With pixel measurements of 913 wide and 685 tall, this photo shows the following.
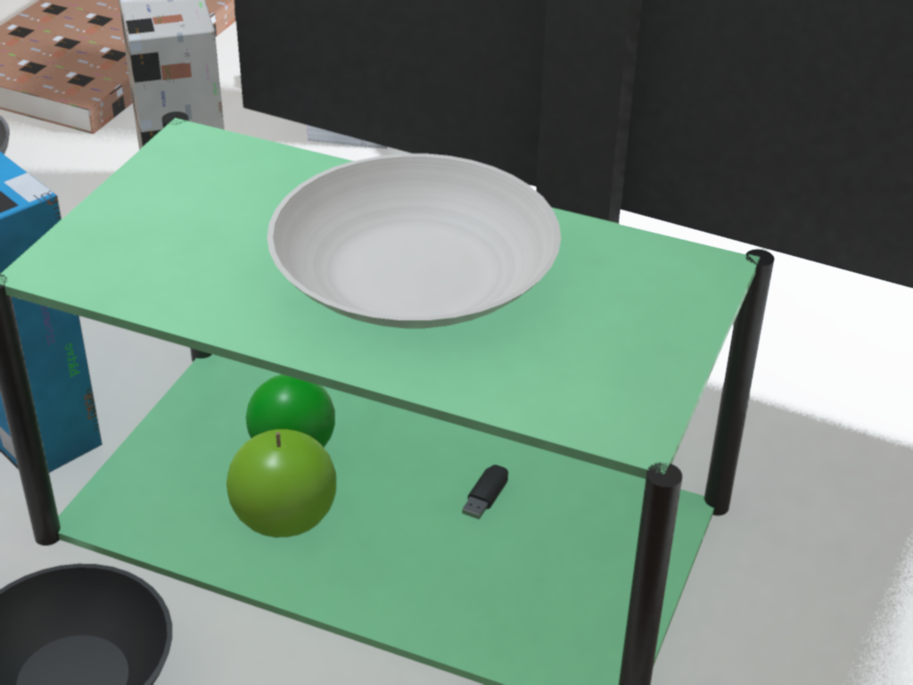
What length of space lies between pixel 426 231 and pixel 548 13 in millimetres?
208

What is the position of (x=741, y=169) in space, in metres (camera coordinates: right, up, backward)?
(0.189, 0.115, -0.982)

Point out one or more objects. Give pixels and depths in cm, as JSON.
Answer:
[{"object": "monitor", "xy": [628, 106], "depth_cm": 98.3}, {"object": "bowl", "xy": [414, 239], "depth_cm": 81.7}]

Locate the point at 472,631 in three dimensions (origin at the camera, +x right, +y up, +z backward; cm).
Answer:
(0.9, -16.5, -84.7)

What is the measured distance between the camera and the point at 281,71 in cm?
110.9

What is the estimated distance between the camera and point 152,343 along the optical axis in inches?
41.56

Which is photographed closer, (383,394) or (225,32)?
(383,394)

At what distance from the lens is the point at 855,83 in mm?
912

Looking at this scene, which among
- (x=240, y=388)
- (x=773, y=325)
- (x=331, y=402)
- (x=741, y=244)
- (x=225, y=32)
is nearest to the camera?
(x=331, y=402)

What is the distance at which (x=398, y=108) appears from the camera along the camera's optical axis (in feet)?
3.542

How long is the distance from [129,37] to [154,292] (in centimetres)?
33.2

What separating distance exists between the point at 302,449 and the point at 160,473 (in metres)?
0.120

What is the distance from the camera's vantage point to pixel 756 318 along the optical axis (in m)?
0.833

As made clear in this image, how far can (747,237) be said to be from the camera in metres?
1.010

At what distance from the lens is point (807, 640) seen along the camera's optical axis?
33.59 inches

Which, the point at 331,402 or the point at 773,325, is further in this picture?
the point at 773,325

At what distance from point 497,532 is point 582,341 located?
7.70 inches

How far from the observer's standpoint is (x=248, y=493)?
2.844 feet
